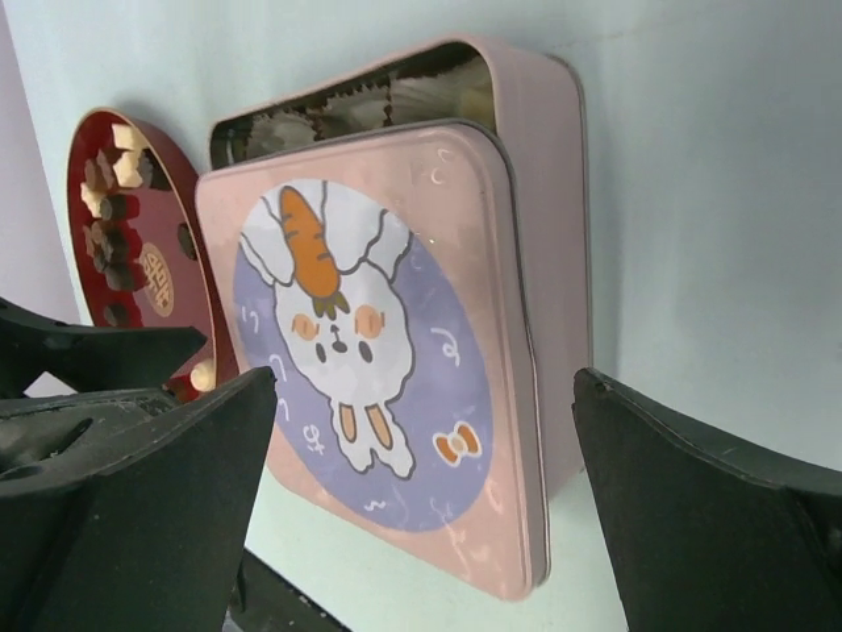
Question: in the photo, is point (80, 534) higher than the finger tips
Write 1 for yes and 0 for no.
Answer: 0

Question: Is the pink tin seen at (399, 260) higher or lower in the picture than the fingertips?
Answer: higher

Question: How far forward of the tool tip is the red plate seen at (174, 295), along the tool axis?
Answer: 9.1 inches

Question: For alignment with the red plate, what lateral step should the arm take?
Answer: 9.1 inches left

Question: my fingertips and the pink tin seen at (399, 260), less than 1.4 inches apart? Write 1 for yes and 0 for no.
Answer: 0

